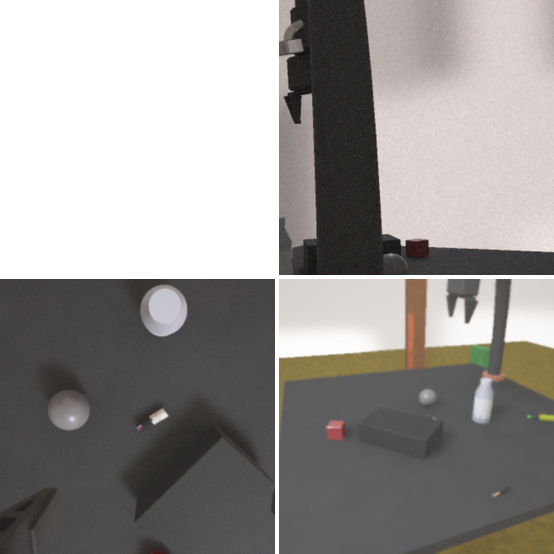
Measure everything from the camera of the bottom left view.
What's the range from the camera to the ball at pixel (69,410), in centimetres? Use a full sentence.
The ball at pixel (69,410) sits 35.1 centimetres from the camera.
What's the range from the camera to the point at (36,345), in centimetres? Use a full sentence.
The point at (36,345) sits 38.4 centimetres from the camera.
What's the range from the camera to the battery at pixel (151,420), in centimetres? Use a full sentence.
The battery at pixel (151,420) sits 38.9 centimetres from the camera.
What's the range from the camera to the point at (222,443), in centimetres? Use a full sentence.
The point at (222,443) sits 34.9 centimetres from the camera.
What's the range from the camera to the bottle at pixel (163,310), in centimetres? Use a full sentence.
The bottle at pixel (163,310) sits 24.3 centimetres from the camera.
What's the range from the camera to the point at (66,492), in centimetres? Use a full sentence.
The point at (66,492) sits 45.0 centimetres from the camera.
